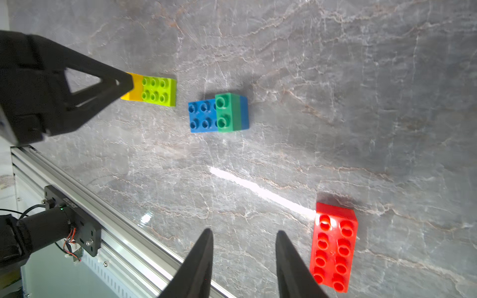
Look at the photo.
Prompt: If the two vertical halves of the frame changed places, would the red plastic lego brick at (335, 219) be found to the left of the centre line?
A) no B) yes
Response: B

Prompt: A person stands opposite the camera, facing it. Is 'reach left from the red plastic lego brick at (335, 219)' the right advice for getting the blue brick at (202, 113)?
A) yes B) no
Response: B

